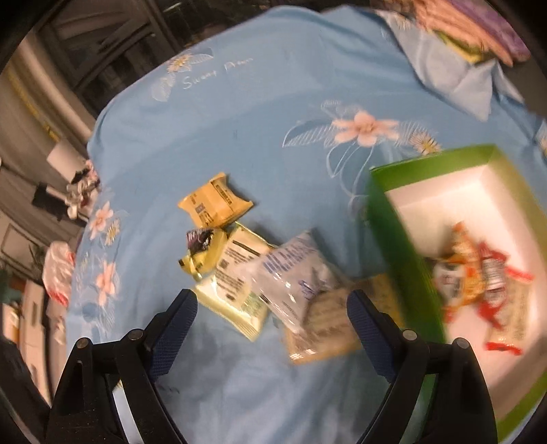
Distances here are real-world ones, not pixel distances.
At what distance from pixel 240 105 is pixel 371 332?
1.582 feet

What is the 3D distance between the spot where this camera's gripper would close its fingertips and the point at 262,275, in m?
0.04

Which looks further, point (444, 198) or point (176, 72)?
point (176, 72)

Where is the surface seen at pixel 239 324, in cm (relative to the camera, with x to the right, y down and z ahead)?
(-3.0, 8.4, 18.0)

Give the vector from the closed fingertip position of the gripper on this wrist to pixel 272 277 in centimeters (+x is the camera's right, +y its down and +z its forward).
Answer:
(-0.1, -0.2, 3.4)

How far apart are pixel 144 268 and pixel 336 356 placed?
285 mm

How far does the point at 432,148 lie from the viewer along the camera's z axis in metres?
0.23

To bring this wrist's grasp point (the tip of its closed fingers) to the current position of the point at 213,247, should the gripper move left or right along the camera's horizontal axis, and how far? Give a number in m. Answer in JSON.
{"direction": "left", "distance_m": 0.057}

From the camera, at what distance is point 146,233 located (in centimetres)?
31.5

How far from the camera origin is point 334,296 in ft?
0.55

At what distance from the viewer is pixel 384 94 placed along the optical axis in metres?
0.31

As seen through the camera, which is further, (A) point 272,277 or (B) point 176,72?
(B) point 176,72

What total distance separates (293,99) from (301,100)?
0.02 metres

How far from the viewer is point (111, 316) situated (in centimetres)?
25.2

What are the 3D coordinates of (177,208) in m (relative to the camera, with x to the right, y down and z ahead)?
(-0.154, -0.041, 0.317)

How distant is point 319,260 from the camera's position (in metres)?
0.17

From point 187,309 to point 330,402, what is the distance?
0.490 feet

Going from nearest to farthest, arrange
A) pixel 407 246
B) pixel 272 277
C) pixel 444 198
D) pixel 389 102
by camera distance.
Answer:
pixel 407 246
pixel 272 277
pixel 444 198
pixel 389 102

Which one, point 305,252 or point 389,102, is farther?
point 389,102

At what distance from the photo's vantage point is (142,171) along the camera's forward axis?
0.43 m

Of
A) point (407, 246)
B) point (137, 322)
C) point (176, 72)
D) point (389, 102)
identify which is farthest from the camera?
point (176, 72)

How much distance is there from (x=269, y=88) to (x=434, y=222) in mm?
414

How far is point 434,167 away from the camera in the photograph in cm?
15.5

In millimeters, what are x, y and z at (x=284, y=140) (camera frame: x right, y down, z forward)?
(21, -152, 318)

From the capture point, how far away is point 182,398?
168 mm

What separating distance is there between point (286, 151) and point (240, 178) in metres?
0.08

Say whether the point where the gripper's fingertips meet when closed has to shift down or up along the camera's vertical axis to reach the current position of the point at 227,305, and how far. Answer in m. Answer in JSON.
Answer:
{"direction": "down", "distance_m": 0.029}
